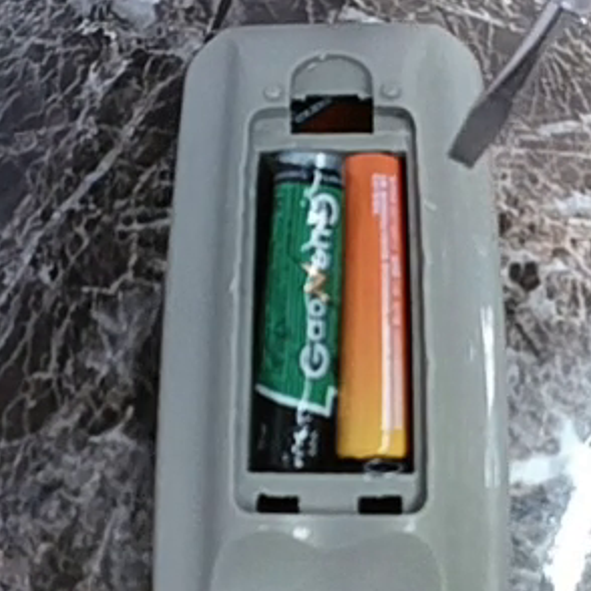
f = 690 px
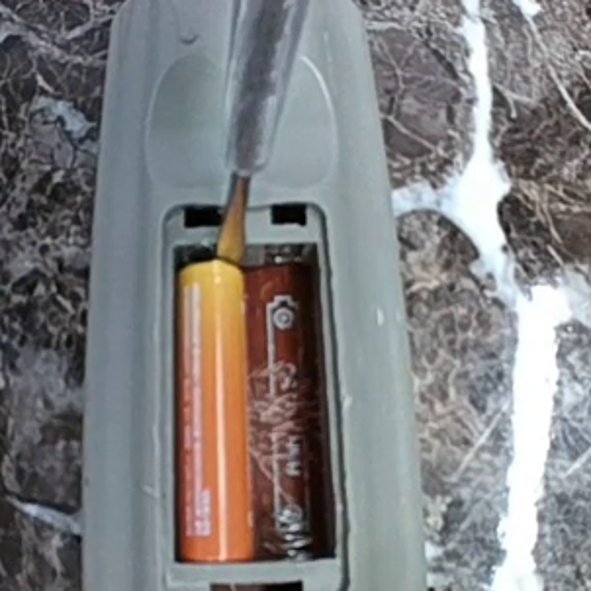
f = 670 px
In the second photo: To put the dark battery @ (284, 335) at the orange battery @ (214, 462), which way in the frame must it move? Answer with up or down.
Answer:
down
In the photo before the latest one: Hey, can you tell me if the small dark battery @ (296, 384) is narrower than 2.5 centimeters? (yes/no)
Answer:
yes
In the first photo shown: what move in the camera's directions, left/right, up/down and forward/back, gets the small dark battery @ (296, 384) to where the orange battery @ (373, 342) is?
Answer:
1.0 centimeters to the right, 0.5 centimeters up and 0.2 centimeters forward
